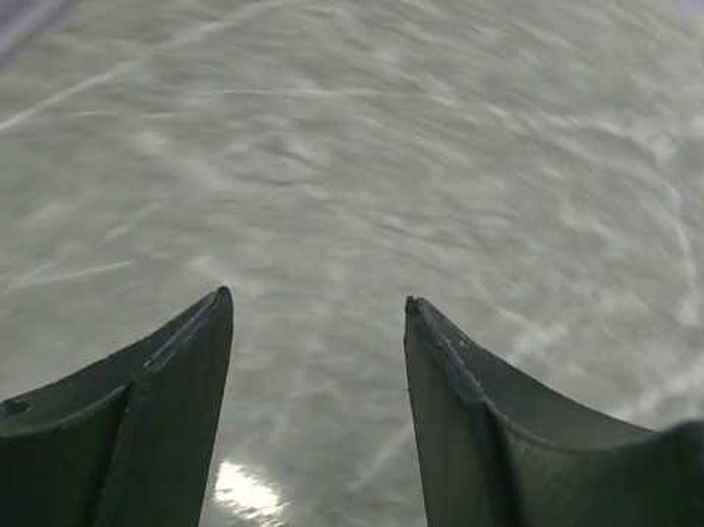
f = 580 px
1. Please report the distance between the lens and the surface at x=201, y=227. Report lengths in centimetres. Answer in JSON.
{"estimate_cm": 24.8}
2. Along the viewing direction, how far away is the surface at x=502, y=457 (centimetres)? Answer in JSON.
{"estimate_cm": 6.7}
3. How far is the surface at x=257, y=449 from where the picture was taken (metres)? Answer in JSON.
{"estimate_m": 0.212}
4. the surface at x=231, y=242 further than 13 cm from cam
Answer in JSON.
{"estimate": true}
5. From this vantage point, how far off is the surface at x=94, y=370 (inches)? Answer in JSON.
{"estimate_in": 3.7}
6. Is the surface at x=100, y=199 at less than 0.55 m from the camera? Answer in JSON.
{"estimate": true}
